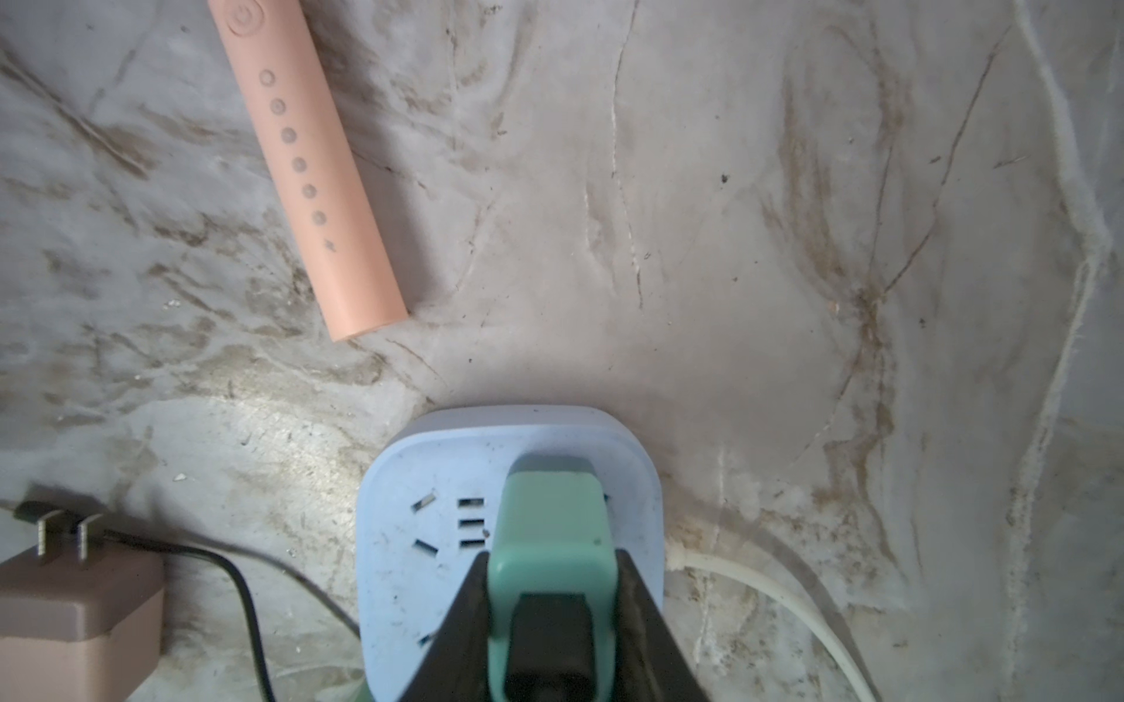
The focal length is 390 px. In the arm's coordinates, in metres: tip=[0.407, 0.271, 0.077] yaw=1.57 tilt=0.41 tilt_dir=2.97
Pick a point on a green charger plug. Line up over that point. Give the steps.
Green charger plug: at (554, 534)
Going straight down, the gripper lands at: (545, 480)
Error right in the picture ≈ -0.002 m
Error up in the picture ≈ 0.016 m (measured parallel to the ground, though from here the point appears below the landing spot)
Picture right, in the arm's axes = (cos(yaw), sin(yaw)) = (cos(1.57), sin(1.57)) = (0.001, 1.000)
Picture up, in the arm's axes = (-sin(yaw), cos(yaw)) = (-1.000, 0.001)
Move = error right × picture right + error up × picture up = -0.002 × (0.001, 1.000) + 0.016 × (-1.000, 0.001) = (-0.016, -0.002) m
Target = tip + move = (0.407, 0.271) + (-0.016, -0.002) = (0.391, 0.269) m
Length of the move = √((-0.016)² + (-0.002)²) = 0.016 m
Lined up before the move (within 0.02 m)? 0.016 < 0.02, so yes
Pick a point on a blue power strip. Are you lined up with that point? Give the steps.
Blue power strip: at (419, 547)
Going straight down, the gripper lands at: (545, 480)
Error right in the picture ≈ -0.040 m
Error up in the picture ≈ -0.008 m
Picture right, in the arm's axes = (cos(yaw), sin(yaw)) = (cos(1.57), sin(1.57)) = (0.001, 1.000)
Picture up, in the arm's axes = (-sin(yaw), cos(yaw)) = (-1.000, 0.001)
Move = error right × picture right + error up × picture up = -0.040 × (0.001, 1.000) + (-0.008) × (-1.000, 0.001) = (0.008, -0.040) m
Target = tip + move = (0.407, 0.271) + (0.008, -0.040) = (0.415, 0.231) m
Length of the move = √(0.008² + (-0.040)²) = 0.041 m
Lined up (within 0.02 m)? 0.041 ≥ 0.02, so no
